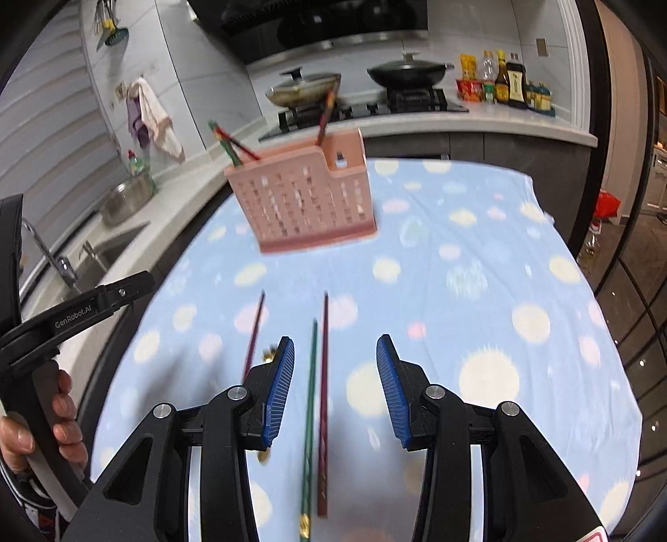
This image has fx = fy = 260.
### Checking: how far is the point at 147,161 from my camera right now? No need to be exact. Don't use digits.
seventy-nine centimetres

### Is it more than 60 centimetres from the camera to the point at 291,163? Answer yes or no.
no

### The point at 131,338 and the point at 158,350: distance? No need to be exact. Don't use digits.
fourteen centimetres

